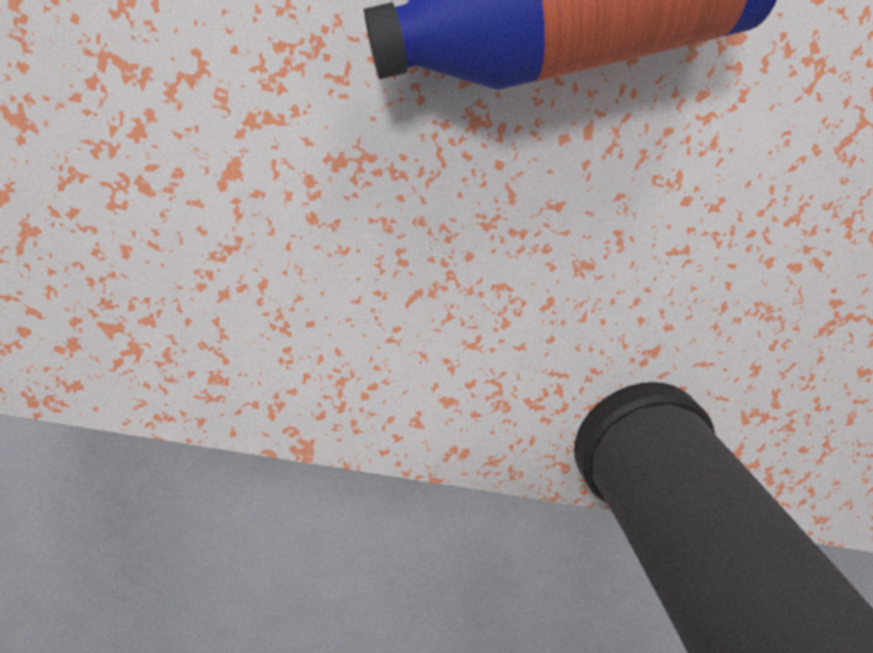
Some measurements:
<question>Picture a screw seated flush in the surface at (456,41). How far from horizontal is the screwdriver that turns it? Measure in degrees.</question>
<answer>around 59°</answer>
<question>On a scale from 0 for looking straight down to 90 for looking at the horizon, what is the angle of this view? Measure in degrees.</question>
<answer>around 26°</answer>
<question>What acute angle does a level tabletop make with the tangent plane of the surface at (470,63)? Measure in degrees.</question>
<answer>around 48°</answer>
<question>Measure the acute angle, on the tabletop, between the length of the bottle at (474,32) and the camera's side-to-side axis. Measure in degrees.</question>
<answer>around 11°</answer>
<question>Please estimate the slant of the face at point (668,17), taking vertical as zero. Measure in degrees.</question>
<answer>around 61°</answer>
